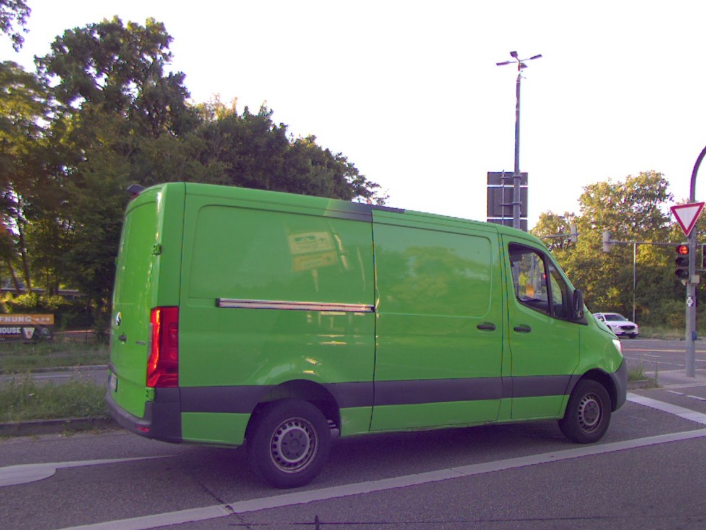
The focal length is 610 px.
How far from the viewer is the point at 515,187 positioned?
107 feet

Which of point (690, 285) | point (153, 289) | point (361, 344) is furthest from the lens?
point (690, 285)

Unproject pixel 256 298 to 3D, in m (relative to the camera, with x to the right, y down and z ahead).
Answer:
(-0.77, 0.25, 4.81)

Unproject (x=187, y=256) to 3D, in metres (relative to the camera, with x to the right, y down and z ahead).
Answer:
(-1.24, -0.06, 4.56)

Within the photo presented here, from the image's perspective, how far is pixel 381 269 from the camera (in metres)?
5.43

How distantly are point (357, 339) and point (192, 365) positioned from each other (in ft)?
4.69

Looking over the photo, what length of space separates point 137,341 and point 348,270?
5.95 feet

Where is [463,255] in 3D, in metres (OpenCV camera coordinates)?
(1.08, -0.09, 5.96)

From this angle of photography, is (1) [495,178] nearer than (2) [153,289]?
No

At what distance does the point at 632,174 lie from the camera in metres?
78.4

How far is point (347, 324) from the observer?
5176 millimetres

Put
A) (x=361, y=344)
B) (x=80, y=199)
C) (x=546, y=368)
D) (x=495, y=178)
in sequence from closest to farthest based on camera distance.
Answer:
(x=361, y=344) < (x=546, y=368) < (x=80, y=199) < (x=495, y=178)

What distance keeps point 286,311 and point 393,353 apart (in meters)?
1.11

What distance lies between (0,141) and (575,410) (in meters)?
45.7

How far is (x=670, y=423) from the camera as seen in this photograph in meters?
7.55

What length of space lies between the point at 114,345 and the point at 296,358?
1485 mm

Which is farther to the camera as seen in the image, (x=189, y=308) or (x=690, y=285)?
(x=690, y=285)

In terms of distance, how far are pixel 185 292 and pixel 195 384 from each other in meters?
0.66

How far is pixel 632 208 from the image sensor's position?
75645mm

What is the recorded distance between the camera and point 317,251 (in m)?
5.13

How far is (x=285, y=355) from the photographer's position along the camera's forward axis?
484 cm

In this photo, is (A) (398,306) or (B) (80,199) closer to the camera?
(A) (398,306)

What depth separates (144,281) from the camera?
4.48 meters
